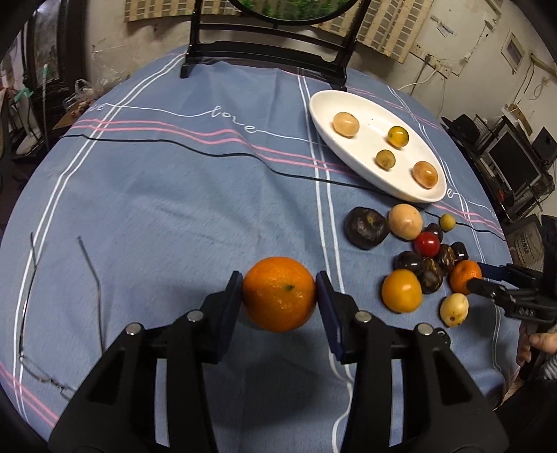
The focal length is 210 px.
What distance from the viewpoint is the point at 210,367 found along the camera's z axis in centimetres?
11.4

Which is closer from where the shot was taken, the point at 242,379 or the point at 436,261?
the point at 242,379

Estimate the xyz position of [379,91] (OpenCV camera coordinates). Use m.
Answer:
(0.290, -0.368, 0.478)

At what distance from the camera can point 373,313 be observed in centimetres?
16.5

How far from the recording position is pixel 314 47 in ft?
2.695

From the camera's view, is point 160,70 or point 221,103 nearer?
point 221,103

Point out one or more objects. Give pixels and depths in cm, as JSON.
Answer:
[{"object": "black wooden stand", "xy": [265, 52], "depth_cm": 36.9}, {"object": "round orange tangerine", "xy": [279, 293], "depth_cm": 10.3}, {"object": "blue striped tablecloth", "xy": [174, 195], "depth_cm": 17.9}]

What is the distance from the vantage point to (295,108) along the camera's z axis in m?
0.315

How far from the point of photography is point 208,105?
266mm

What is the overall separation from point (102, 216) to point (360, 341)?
215 mm

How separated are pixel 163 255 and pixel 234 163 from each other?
0.116 metres

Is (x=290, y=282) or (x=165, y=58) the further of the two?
(x=165, y=58)

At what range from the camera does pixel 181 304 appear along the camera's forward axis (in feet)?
0.438

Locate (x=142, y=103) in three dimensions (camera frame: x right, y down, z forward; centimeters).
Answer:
(-20.6, -17.9, 24.1)

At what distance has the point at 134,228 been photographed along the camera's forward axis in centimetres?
15.3

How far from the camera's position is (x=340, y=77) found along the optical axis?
39.3 centimetres

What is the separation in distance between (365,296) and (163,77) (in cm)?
47.4

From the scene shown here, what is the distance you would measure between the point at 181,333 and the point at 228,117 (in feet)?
0.838
